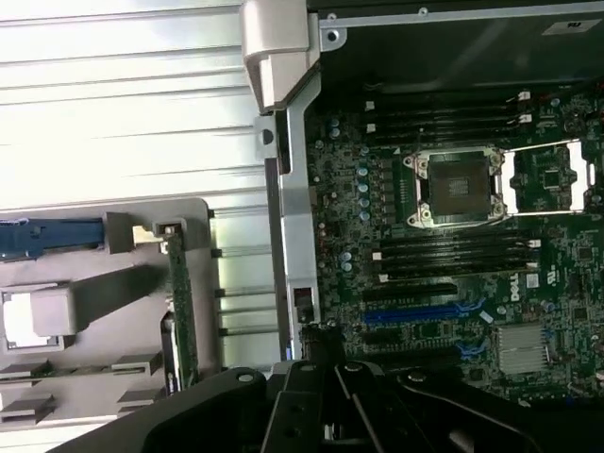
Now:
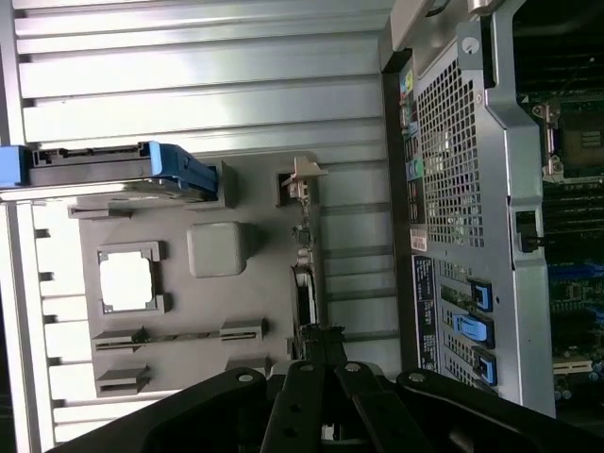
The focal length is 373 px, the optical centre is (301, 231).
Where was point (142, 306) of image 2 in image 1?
[44, 342]
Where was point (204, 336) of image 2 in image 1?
[98, 370]
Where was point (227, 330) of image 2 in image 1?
[119, 365]
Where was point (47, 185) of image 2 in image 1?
out of view
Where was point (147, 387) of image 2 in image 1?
[51, 416]
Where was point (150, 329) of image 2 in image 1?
[54, 363]
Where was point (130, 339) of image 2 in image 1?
[30, 373]
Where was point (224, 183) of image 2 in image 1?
[109, 233]
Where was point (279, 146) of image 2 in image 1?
[173, 193]
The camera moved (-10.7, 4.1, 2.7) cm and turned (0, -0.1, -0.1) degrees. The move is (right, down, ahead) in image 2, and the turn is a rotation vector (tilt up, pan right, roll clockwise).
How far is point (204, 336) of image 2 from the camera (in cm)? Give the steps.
In image 1: (98, 370)
Lens distortion: small
Without the rotation = (98, 370) rotated by (0, 0.1, 0.1) degrees = (99, 370)
Shift in x = 99 - 204 = -105 px
Pixels from centre = 99 - 301 = -202 px
Depth = (focal length · move right - pixels from centre · move ahead) / shift = (373 · (-10.7) - (-202) · 2.7) / (-105) = (-3991.1 - (-545.4)) / (-105) = -3445.7 / (-105) = 32.8 cm
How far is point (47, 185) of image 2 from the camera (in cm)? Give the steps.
In image 1: out of view, so can't triangulate
Depth ≈ 18.4 cm
